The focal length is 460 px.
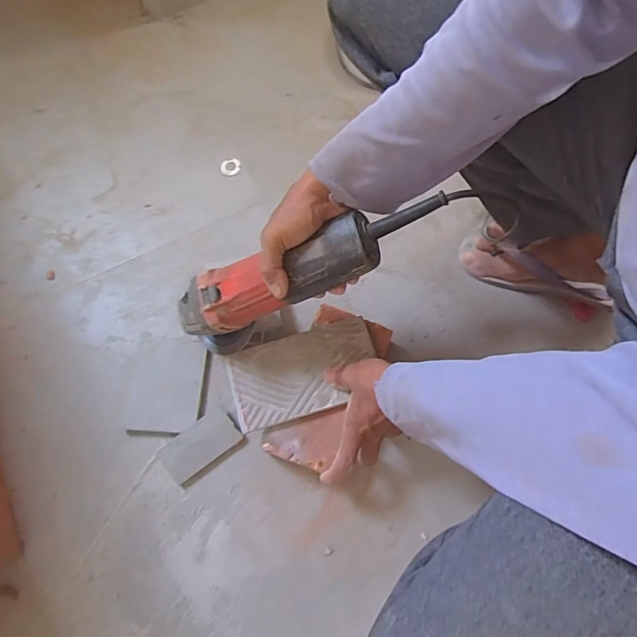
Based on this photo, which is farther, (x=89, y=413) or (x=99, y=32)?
(x=99, y=32)

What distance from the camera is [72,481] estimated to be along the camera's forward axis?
561mm

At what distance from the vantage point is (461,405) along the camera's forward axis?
348 mm

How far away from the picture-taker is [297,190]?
0.41 metres

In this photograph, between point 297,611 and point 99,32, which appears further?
point 99,32

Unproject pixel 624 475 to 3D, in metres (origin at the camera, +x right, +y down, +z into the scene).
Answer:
(0.148, 0.076, 0.225)

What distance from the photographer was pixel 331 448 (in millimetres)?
515

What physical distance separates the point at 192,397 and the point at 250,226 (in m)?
0.26

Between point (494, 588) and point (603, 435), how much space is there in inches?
4.21

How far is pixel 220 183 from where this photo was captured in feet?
2.25

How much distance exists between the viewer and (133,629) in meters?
0.50

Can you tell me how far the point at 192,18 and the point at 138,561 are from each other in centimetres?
82.8

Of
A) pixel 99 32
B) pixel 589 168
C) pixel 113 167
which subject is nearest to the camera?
pixel 589 168

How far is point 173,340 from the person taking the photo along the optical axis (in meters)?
0.61

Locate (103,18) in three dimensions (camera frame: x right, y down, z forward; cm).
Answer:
(-36.4, -50.7, 77.9)

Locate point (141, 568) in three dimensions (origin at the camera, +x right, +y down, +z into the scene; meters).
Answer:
(-0.201, 0.283, 0.522)

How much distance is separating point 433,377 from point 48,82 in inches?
30.31

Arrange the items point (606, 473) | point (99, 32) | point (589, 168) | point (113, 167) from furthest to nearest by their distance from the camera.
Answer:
point (99, 32) → point (113, 167) → point (589, 168) → point (606, 473)

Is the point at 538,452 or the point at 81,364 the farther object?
the point at 81,364

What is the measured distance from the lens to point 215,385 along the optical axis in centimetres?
58.5

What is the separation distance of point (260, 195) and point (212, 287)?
26.3 centimetres

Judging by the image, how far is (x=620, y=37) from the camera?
298mm

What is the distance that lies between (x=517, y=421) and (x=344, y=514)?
0.31 metres
